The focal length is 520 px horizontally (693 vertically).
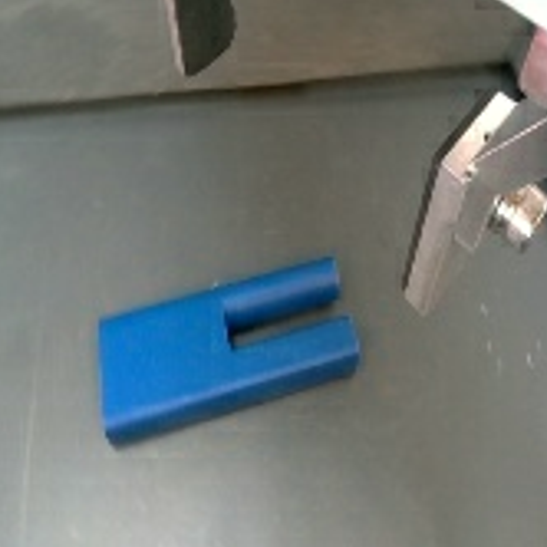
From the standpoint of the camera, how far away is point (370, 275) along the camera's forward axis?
23.6 centimetres

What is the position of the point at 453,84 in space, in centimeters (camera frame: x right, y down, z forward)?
(10.2, -8.1, 28.8)

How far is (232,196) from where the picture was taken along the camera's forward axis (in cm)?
25.4

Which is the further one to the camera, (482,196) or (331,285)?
(331,285)

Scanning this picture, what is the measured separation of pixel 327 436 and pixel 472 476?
0.06 metres

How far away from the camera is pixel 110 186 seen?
10.04 inches

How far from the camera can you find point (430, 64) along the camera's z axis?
281 mm

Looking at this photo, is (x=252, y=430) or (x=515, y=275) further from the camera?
(x=515, y=275)

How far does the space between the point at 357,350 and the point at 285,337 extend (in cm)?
2.9

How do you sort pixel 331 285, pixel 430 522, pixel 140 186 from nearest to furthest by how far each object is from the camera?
pixel 430 522 < pixel 331 285 < pixel 140 186

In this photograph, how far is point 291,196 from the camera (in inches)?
10.00

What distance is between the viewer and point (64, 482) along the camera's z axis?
19.7 cm

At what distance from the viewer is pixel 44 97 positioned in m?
0.27

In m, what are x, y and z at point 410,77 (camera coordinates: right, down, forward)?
(0.077, -0.083, 0.285)

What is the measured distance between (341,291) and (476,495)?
8.2 cm

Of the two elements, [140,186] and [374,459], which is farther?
[140,186]

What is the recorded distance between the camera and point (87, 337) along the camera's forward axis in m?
0.22

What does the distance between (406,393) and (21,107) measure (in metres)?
0.22

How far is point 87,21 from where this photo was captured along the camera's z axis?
260 mm

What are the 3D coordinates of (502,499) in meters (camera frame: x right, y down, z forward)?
(0.087, 0.065, 0.196)

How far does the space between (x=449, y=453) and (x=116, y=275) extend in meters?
0.15

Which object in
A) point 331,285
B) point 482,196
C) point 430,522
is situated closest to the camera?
point 482,196

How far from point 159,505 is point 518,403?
0.482 ft
